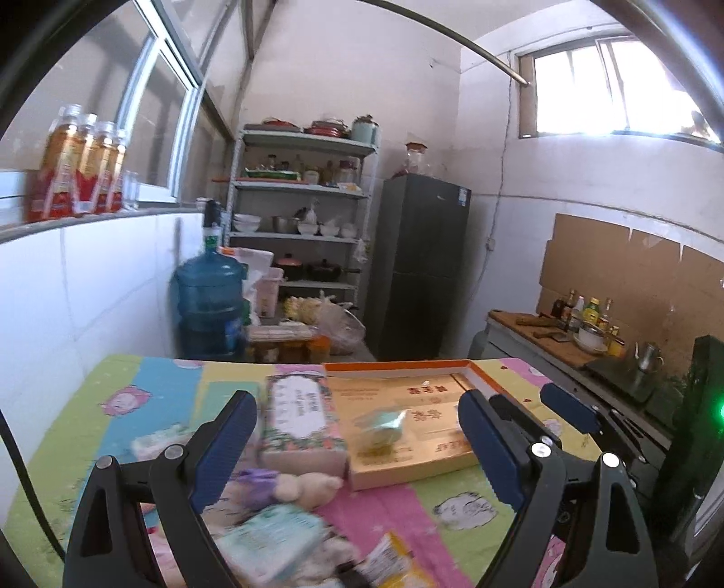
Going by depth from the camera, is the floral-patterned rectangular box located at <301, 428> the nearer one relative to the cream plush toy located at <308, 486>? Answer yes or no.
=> No.
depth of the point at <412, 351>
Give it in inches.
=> Its depth is about 88.2 inches.
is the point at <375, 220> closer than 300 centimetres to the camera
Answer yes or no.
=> Yes.
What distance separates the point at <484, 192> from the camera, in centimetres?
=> 194.1 centimetres.
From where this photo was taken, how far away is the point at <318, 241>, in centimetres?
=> 213.9 centimetres or so.
